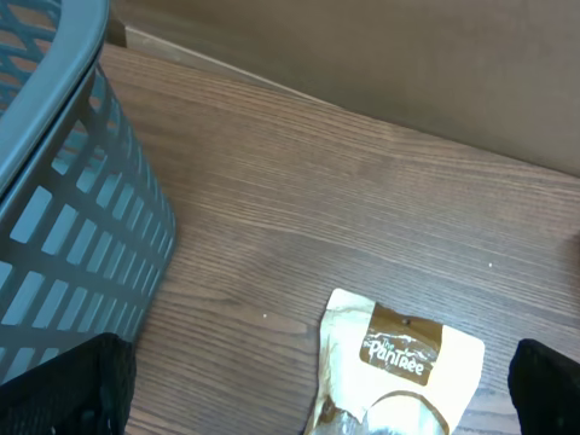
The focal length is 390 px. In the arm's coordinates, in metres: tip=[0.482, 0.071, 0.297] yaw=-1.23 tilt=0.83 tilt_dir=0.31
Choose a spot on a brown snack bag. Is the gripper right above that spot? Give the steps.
Brown snack bag: at (401, 363)
Going straight down, the gripper lands at: (305, 369)
Offset right in the picture ≈ 0.086 m
Offset up in the picture ≈ 0.006 m
Picture right, in the arm's axes = (cos(yaw), sin(yaw)) = (cos(-1.23), sin(-1.23)) = (0.334, -0.942)
Picture up, in the arm's axes = (-sin(yaw), cos(yaw)) = (0.942, 0.334)
Move = offset right × picture right + offset up × picture up = 0.086 × (0.334, -0.942) + 0.006 × (0.942, 0.334) = (0.034, -0.079) m
Target = tip + move = (0.482, 0.071) + (0.034, -0.079) = (0.516, -0.008) m
Length of the move = √(0.034² + (-0.079)²) = 0.086 m
Lined up (within 0.02 m)? 0.086 ≥ 0.02, so no
